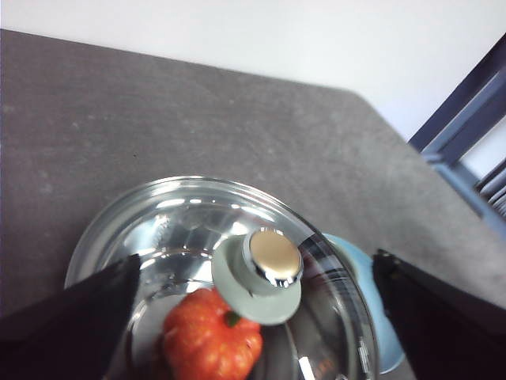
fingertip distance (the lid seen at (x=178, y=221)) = 8.3 inches
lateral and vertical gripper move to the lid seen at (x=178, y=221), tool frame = left: 2.9 inches and down: 2.8 inches
